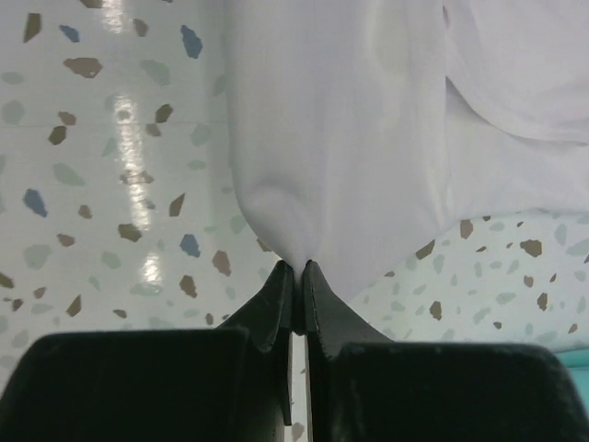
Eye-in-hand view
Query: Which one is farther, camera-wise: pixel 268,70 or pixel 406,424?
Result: pixel 268,70
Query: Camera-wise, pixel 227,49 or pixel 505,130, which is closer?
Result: pixel 227,49
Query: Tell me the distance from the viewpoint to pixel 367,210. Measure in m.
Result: 0.26 metres
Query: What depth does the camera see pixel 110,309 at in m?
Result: 0.26 metres
